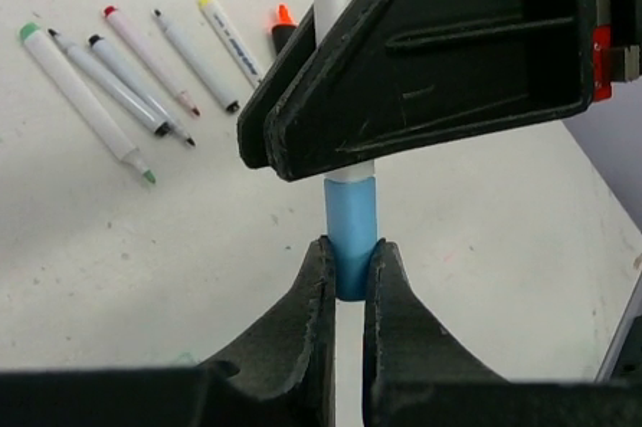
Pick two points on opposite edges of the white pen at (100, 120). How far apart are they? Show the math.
Physical size ≈ 11.2 cm
Opposite edges: (23, 26), (152, 183)
Apparent size = √((152 - 23)² + (183 - 26)²) = 203 px
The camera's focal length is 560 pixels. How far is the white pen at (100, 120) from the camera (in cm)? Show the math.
Depth = focal length × physical size / apparent size = 560 × 11.2 / 203 = 30.9 cm
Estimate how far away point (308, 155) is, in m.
0.117
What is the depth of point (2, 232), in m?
0.262
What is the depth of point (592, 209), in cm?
65.6
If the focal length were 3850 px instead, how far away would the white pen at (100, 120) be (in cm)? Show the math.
Depth = focal length × physical size / apparent size = 3850 × 11.2 / 203 = 212.4 cm
